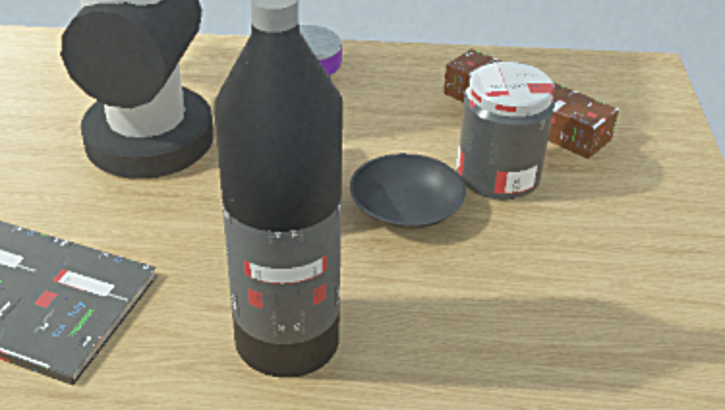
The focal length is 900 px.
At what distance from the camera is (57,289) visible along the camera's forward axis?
2.522 ft

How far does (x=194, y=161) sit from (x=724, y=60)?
2212 mm

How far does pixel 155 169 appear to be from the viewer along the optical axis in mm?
901

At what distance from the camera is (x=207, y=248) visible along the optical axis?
0.833m

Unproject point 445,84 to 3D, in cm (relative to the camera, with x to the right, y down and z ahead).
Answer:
(9.4, -13.9, 103.8)

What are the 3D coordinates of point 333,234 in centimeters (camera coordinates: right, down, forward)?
(-2.2, 2.1, 65.2)

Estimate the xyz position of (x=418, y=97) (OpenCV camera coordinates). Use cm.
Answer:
(6.3, -12.4, 104.1)

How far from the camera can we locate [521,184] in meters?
0.885

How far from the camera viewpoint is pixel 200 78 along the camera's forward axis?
3.492 ft

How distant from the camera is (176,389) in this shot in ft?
2.315

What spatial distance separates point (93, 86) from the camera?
0.853m

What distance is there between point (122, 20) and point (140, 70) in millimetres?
53

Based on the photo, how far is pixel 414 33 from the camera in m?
2.819

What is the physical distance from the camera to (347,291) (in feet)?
2.613
